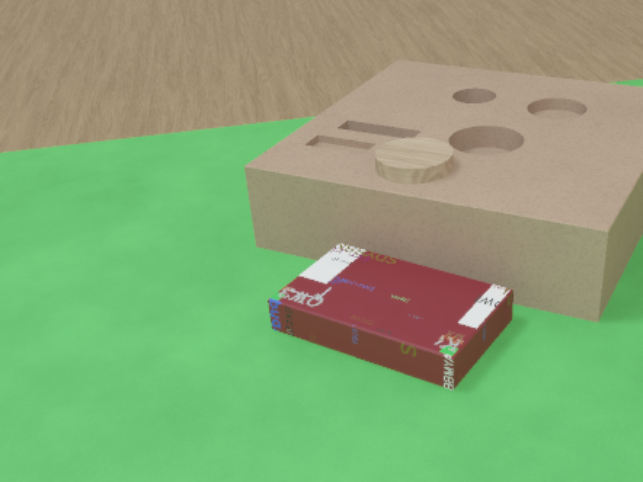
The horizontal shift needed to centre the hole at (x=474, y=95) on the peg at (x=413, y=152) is 0.095m.
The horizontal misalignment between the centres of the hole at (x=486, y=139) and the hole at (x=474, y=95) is 0.061m.
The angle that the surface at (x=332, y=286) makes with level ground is 0°.
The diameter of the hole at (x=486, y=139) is 0.036m.
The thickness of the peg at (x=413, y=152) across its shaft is 0.035m.
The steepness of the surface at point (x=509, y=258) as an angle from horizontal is 90°.
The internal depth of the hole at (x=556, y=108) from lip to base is 0.006m.
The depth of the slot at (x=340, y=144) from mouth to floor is 0.004m.
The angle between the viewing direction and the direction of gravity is 61°.
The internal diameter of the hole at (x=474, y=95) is 0.023m.
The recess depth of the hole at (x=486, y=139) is 0.012m.
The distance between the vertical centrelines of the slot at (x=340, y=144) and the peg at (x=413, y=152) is 0.046m.
